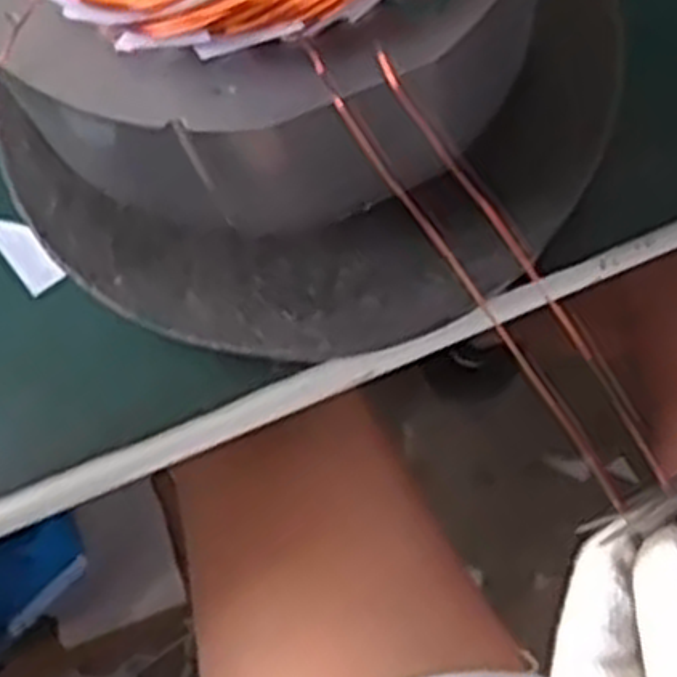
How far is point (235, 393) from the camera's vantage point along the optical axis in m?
0.363

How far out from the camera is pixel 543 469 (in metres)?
1.060

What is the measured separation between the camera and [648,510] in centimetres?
25.0

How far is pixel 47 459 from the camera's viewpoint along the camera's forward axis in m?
0.371

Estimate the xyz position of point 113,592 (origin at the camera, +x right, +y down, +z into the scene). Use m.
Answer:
(-0.187, 0.210, 1.083)

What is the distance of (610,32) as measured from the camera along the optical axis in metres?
0.360

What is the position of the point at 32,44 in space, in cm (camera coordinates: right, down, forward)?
(-6.8, -6.7, 26.7)

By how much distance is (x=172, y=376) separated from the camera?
0.365 meters

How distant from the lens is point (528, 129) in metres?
0.378

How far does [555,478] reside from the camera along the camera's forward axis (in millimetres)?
1058

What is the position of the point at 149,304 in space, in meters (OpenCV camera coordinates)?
(-0.055, -0.012, 0.360)

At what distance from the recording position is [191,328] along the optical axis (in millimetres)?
356
